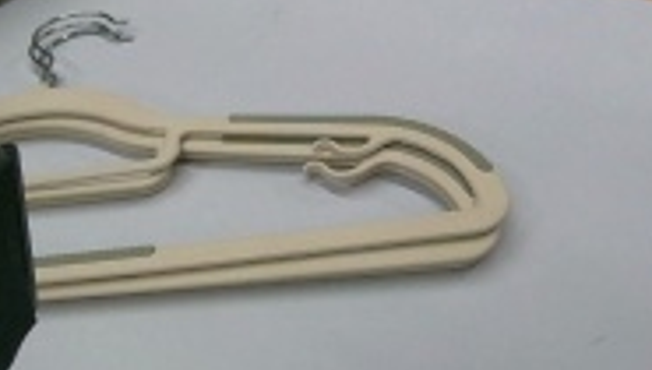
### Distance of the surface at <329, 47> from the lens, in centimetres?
40.6

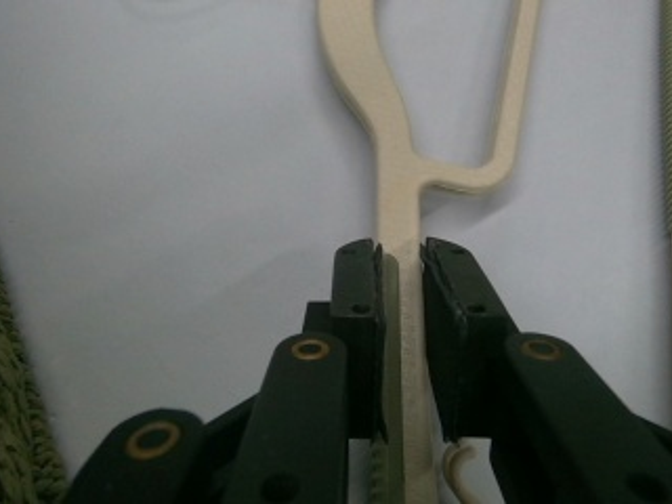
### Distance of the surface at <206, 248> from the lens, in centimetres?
12.5

